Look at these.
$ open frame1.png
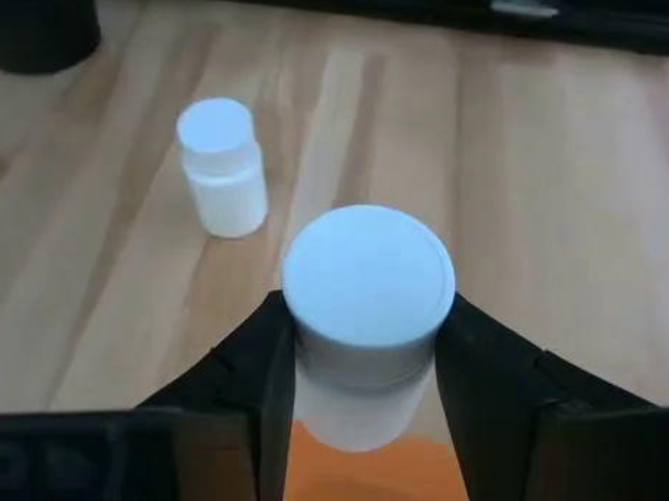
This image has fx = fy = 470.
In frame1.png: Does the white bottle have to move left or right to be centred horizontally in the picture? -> right
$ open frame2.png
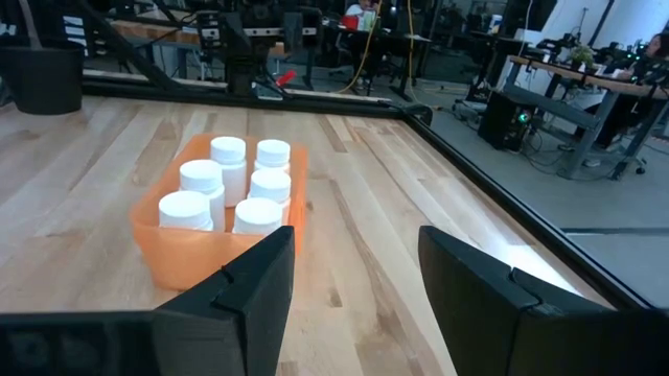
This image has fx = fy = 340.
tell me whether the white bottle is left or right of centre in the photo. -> left
